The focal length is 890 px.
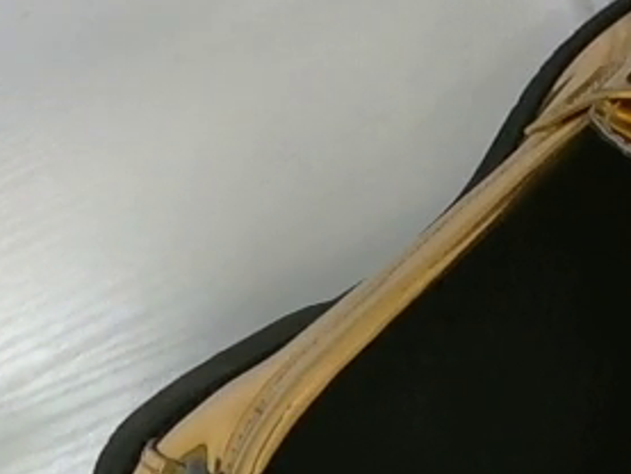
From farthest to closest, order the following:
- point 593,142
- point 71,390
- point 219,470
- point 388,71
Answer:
point 388,71 > point 71,390 > point 593,142 > point 219,470

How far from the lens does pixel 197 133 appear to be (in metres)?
0.293

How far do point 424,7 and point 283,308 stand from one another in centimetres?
11.3

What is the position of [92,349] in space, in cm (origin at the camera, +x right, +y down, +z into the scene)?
(-6.9, 3.5, 27.1)

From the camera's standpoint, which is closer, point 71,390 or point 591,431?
point 591,431

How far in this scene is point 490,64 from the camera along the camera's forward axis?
311mm

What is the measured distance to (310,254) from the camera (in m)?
0.287

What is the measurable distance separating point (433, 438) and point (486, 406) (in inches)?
0.51

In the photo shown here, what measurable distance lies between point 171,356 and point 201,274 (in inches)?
1.09

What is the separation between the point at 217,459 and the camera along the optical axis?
0.138 meters

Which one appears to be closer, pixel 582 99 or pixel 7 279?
pixel 582 99

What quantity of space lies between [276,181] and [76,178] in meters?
0.064

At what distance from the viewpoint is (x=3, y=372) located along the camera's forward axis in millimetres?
266

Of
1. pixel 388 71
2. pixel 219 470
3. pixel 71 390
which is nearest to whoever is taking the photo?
pixel 219 470

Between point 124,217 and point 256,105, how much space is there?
0.186 feet

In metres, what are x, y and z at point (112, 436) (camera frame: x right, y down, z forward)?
(-0.061, 0.060, 0.261)

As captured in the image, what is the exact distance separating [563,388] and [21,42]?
0.680 ft

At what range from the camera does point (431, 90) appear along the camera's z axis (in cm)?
30.6

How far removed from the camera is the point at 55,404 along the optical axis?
266mm

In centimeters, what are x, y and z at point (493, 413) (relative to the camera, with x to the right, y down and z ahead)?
(3.5, 3.5, 17.7)

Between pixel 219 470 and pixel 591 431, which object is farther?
pixel 591 431

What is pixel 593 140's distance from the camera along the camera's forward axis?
0.175 metres

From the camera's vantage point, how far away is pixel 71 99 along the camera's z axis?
0.956 ft
